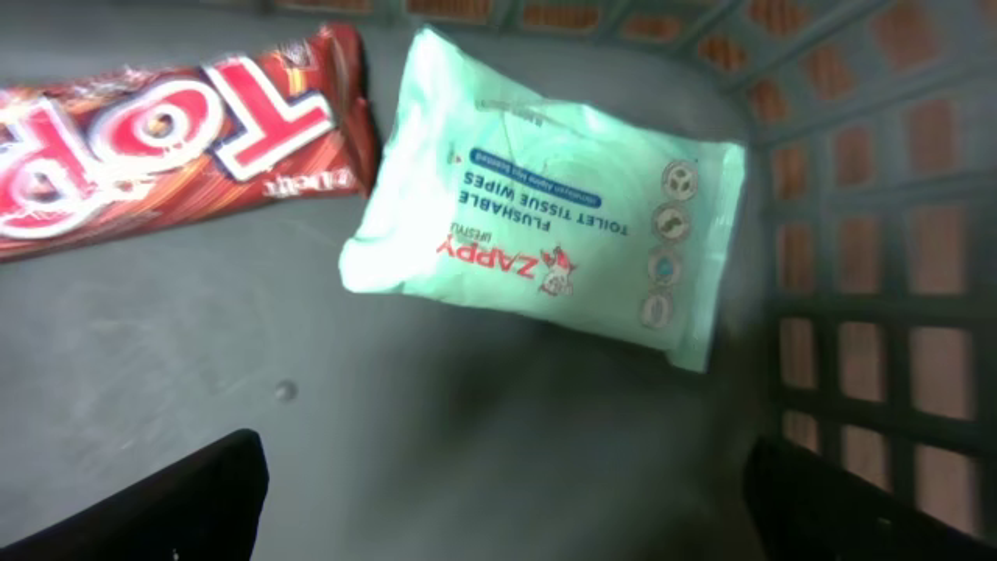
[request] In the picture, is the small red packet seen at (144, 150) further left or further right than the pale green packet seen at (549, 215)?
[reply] Left.
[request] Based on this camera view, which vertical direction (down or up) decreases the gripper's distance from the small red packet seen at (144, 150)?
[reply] Up.
